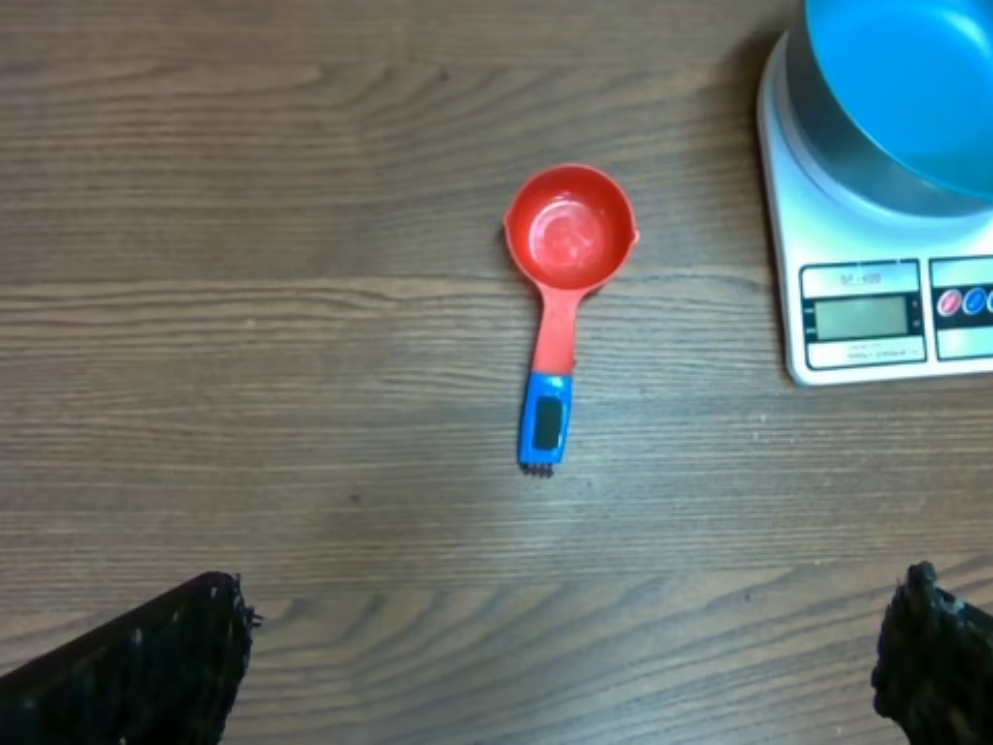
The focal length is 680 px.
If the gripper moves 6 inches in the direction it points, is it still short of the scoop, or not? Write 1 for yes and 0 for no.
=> 1
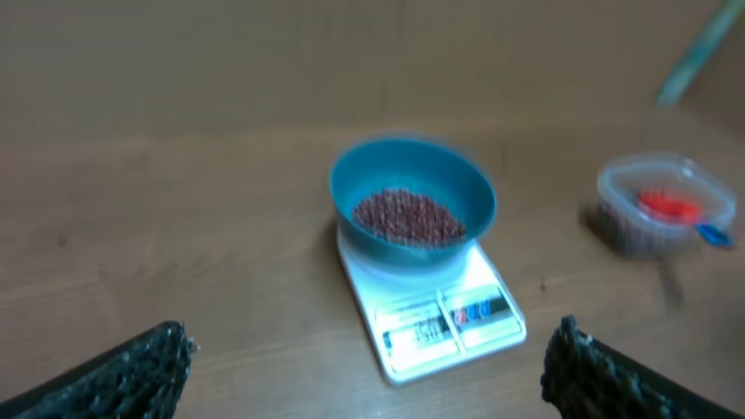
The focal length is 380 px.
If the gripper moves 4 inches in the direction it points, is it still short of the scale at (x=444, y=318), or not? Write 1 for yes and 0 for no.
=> 1
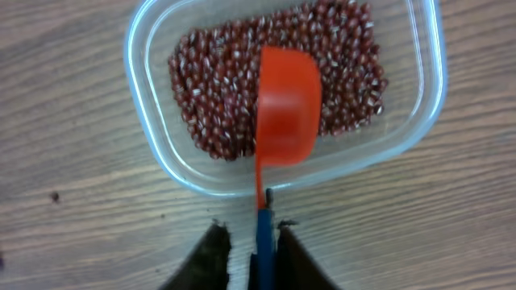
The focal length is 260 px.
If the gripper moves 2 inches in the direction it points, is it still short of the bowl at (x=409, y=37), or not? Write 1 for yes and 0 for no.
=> 1
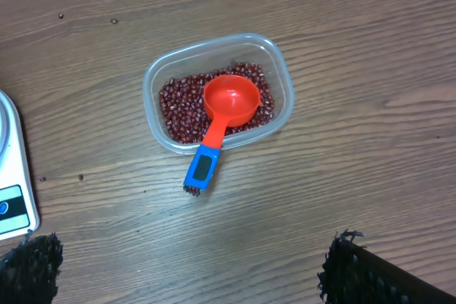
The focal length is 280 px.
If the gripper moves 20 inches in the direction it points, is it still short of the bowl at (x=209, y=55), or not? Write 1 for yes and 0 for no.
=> 0
